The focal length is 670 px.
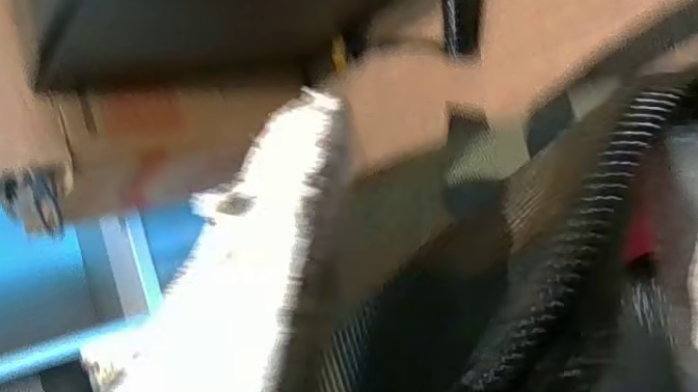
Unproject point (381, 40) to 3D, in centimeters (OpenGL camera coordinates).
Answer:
(2.9, 13.1, -56.0)

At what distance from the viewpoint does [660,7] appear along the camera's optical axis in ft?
1.14

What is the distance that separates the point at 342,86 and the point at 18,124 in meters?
0.27

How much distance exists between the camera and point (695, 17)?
0.32m

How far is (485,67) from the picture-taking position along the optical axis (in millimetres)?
473

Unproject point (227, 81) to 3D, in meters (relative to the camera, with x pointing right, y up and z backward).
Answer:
(-0.110, 0.107, -0.636)

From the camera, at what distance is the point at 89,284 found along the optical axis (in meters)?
1.11

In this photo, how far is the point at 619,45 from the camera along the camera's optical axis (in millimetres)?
367

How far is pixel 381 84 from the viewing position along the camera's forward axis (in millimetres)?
576

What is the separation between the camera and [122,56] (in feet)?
1.59

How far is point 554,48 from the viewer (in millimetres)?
418

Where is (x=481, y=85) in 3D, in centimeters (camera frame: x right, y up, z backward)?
(9.7, 8.1, -47.9)

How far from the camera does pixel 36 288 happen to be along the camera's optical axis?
1.14m

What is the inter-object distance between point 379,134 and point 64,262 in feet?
2.54
